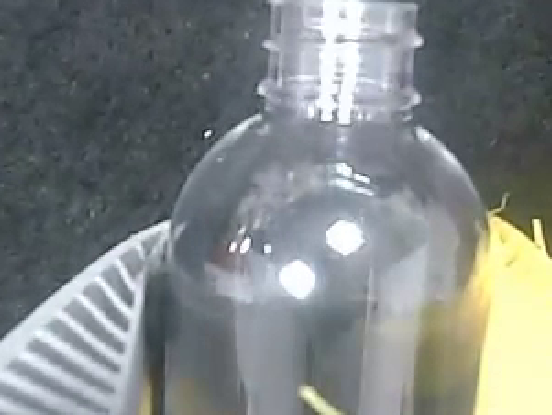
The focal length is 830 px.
More than 1.9 in between the camera and the spot at pixel x=252, y=162? Write 1 for yes and 0 for no.
=> 1
What is the Euclidean distance between the spot at pixel x=285, y=382 and the spot at pixel x=508, y=219 in inches? A rough figure will do.
=> 2 in
Determine whether the spot at pixel x=46, y=140 or the spot at pixel x=285, y=382 is closer to the camera.
=> The spot at pixel x=285, y=382
Assess if the spot at pixel x=508, y=219 is at a larger distance from the camera than the spot at pixel x=109, y=340. Write 1 for yes and 0 for no.
=> 1
Which of the two, the spot at pixel x=332, y=212 or the spot at pixel x=22, y=17, is further from the camera?
=> The spot at pixel x=22, y=17
What's the spatial distance between the spot at pixel x=332, y=212 and the spot at pixel x=46, y=140 in inches? A rough figure will do.
=> 2 in
How far off is the spot at pixel x=252, y=162 from the spot at pixel x=109, y=340 in inches? A rough figure will do.
=> 1 in
